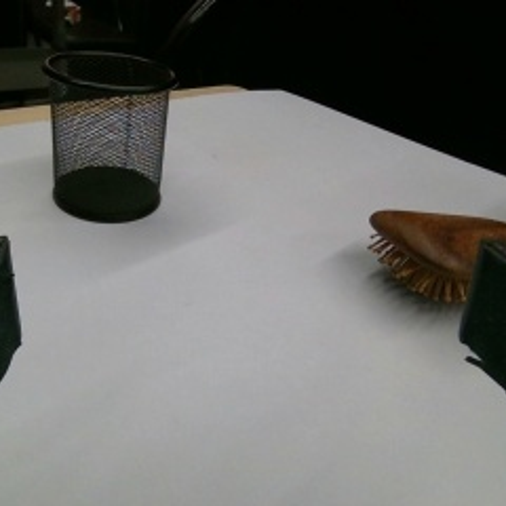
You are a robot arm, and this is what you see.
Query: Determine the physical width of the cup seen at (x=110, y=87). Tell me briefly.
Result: The cup seen at (x=110, y=87) is approximately 7.6 cm in width.
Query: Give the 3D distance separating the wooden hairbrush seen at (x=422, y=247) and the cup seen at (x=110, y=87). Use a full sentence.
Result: The wooden hairbrush seen at (x=422, y=247) and the cup seen at (x=110, y=87) sit about 21.7 cm from each other.
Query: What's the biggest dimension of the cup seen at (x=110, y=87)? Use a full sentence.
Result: Judging from the image, the cup seen at (x=110, y=87) is about 12.5 cm long.
